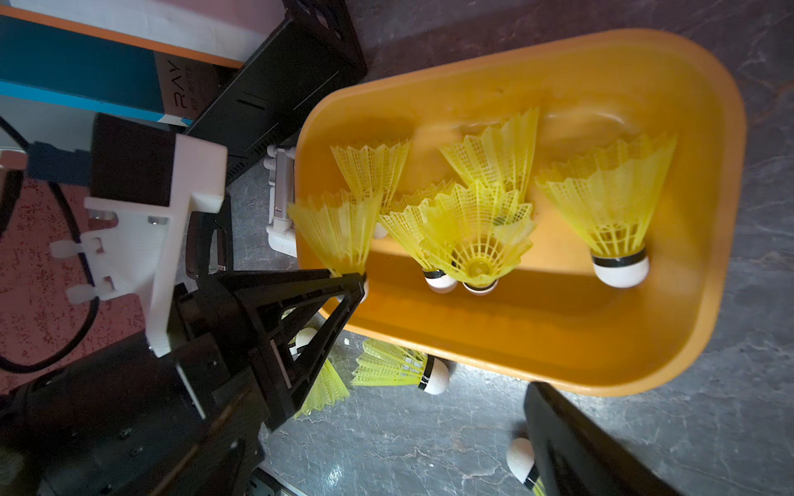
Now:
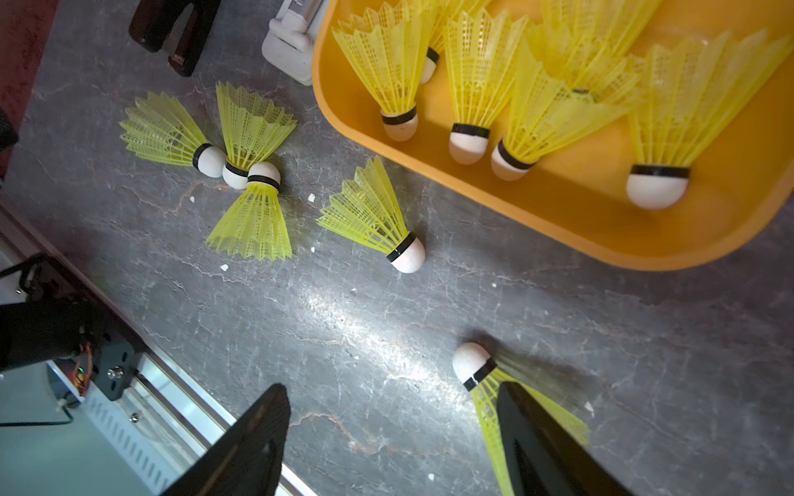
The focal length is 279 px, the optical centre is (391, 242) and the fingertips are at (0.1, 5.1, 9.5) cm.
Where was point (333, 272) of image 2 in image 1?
[385, 397]
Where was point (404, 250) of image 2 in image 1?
[428, 377]
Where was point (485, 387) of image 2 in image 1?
[540, 486]
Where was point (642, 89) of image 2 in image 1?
[558, 206]
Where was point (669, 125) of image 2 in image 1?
[598, 231]
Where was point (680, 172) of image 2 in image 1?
[634, 259]
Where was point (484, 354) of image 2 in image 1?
[531, 451]
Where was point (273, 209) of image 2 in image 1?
[324, 367]
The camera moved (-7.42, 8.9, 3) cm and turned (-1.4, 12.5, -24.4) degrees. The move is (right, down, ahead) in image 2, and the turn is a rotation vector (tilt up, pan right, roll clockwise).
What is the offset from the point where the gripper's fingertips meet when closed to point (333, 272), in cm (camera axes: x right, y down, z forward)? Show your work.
Match in image 1: (385, 397)
Lens distortion: small, but non-square pixels can throw off triangulation
Depth ≈ 24.6 cm
Right of the camera ≈ -5.1 cm
Down from the camera ≈ 2.4 cm
From the fingertips = (right, down, depth) - fingertips = (-5.1, 2.4, 24.6) - (0.1, 5.1, 9.5) = (-5.2, -2.7, 15.1) cm
Is that point where the fingertips would close? no
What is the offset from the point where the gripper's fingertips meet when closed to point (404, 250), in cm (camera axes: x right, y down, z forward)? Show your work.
Match in image 1: (428, 377)
Lens distortion: small, but non-square pixels can throw off triangulation
Depth ≈ 20.2 cm
Right of the camera = (x - centre x) * depth / focal length = (404 - 391) * 20.2 / 279 = 0.9 cm
Down from the camera = (y - centre y) * depth / focal length = (250 - 242) * 20.2 / 279 = 0.6 cm
From the fingertips = (right, down, depth) - fingertips = (0.9, 0.6, 20.2) - (0.1, 5.1, 9.5) = (0.8, -4.5, 10.7) cm
Is that point where the fingertips would close? no
